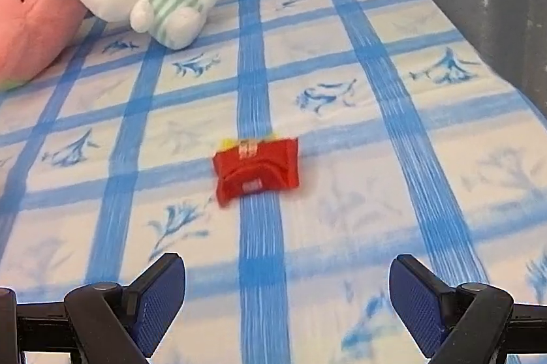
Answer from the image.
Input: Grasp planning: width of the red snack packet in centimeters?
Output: 3.9 centimeters
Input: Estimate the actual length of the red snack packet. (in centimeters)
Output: 5.9 centimeters
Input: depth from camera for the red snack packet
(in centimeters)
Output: 33.5 centimeters
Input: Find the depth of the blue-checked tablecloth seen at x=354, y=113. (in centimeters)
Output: 39.2 centimeters
